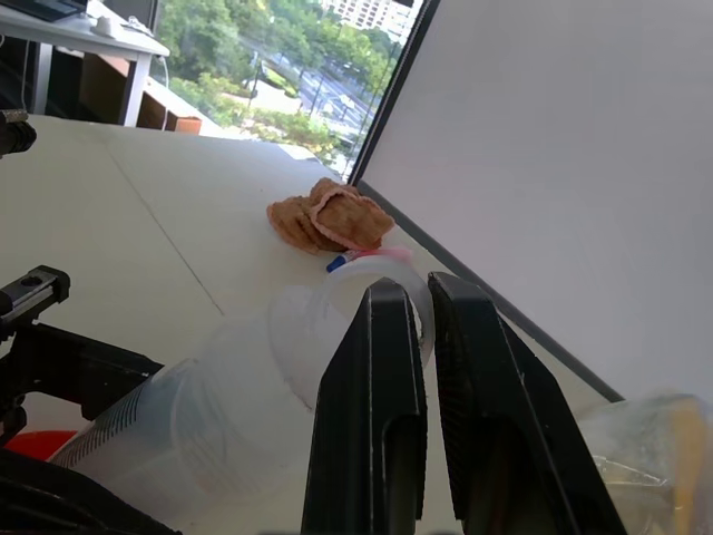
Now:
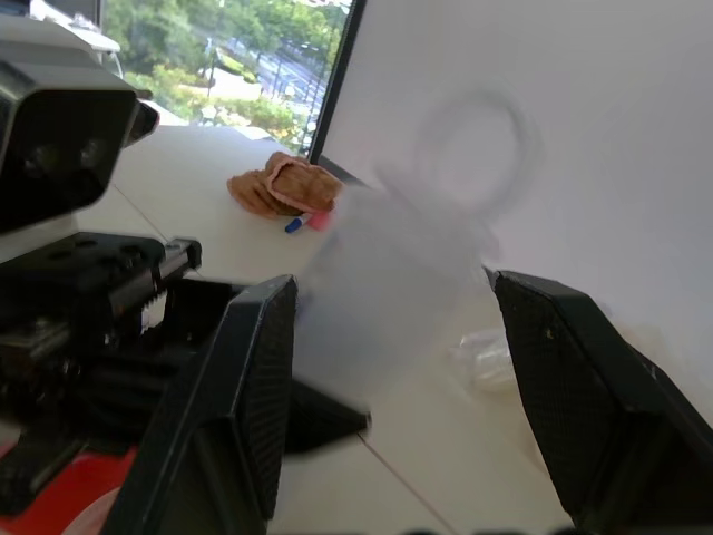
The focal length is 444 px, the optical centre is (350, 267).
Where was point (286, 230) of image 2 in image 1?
[328, 268]
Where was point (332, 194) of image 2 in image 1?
[382, 231]
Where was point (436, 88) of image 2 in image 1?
[501, 122]
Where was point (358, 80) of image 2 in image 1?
[413, 106]
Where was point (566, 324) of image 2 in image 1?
on the gripper
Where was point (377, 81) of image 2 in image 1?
[435, 109]
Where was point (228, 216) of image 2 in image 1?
[265, 246]
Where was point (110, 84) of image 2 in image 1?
moved
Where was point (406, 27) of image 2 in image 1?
[473, 54]
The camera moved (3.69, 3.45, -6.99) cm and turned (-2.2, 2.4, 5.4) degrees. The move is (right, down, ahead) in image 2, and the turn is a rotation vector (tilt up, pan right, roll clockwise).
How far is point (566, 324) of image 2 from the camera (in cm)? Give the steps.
Match in image 1: it moves with the camera, so can't triangulate
Estimated depth ≈ 7.1 cm
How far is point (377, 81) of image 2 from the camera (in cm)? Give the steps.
Match in image 1: (435, 109)
Lens distortion: small
Corrected for the turn = (435, 109) rotated by (2.2, -2.4, -5.4) degrees = (401, 84)
Shift in x = 401 - 377 = 24 px
Pixels from centre = 401 - 350 = 51 px
Depth = (focal length · move right - pixels from centre · move ahead) / shift = (444 · 3.69 - 51 · (-6.99)) / 24 = (1638.36 - (-356.49)) / 24 = 1994.85 / 24 = 83.1 cm
